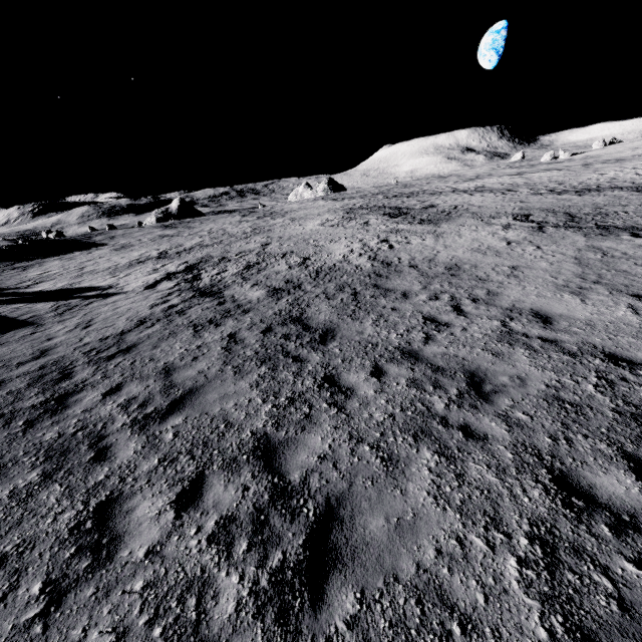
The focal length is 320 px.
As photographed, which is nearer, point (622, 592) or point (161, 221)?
point (622, 592)

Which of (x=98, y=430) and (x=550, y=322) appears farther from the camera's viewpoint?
(x=550, y=322)

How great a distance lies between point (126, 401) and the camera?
6.62 metres

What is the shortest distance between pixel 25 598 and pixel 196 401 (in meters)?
3.42

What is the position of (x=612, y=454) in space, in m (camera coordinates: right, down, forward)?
(3.91, 1.80, 4.30)

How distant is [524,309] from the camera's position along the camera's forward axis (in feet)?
30.2

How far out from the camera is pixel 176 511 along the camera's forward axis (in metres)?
4.04

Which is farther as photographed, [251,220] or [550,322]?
[251,220]

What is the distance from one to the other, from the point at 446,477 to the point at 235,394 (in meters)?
4.14

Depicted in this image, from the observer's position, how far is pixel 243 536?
3.64 metres

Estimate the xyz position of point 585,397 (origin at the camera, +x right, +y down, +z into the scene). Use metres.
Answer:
(4.54, 1.32, 5.51)

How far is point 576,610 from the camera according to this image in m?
2.76

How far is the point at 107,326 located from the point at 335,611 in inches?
472

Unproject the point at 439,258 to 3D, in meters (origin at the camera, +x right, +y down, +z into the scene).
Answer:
(5.71, -3.01, 15.42)

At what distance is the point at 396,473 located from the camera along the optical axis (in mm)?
4281

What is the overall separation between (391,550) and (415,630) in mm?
679

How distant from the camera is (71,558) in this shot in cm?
355

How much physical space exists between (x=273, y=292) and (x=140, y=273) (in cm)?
1321

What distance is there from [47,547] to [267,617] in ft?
9.11

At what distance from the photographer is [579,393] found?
563 centimetres

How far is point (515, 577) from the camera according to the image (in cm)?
303

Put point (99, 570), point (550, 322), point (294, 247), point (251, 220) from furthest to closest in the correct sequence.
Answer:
point (251, 220) → point (294, 247) → point (550, 322) → point (99, 570)

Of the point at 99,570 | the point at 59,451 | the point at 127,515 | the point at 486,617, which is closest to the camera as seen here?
the point at 486,617
